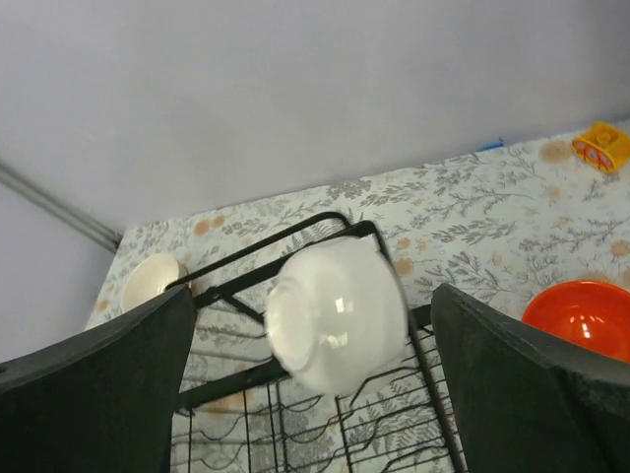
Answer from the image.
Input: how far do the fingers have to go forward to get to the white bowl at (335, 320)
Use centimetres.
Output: 4.3 centimetres.
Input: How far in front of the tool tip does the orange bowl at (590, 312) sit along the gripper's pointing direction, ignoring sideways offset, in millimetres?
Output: 125 millimetres.
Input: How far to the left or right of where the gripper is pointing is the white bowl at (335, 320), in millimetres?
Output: Right 13 millimetres.
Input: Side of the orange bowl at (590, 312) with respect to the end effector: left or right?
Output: Right.
